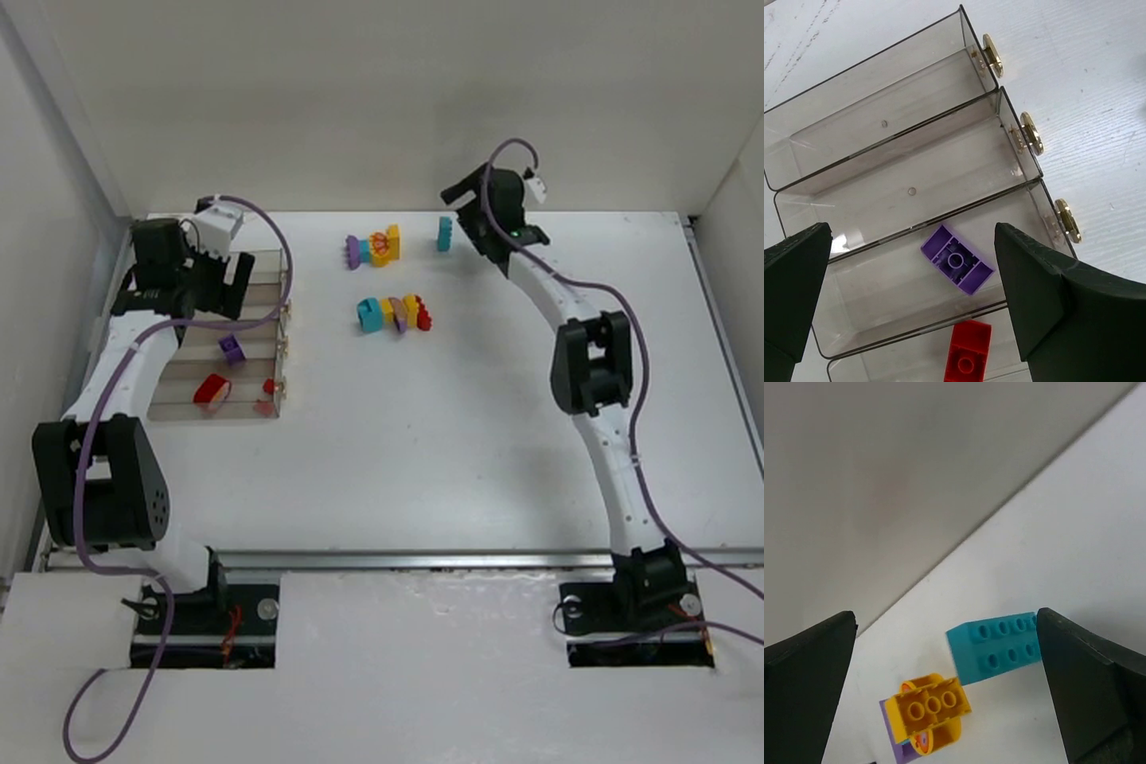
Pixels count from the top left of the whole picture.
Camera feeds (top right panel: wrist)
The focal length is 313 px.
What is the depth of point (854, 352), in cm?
26.5
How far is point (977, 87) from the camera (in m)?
0.315
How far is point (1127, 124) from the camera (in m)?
0.282
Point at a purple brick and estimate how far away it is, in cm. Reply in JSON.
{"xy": [957, 259], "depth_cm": 27.2}
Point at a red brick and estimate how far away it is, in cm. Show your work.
Location: (968, 354)
Edge pixels: (948, 349), (987, 355)
Size in the image = sqrt((987 - 948)**2 + (355 - 349)**2) = 39 px
True size ~ 3.3 cm
Depth = focal length * true size / size in the image = 313 * 3.3 / 39 = 26.5 cm
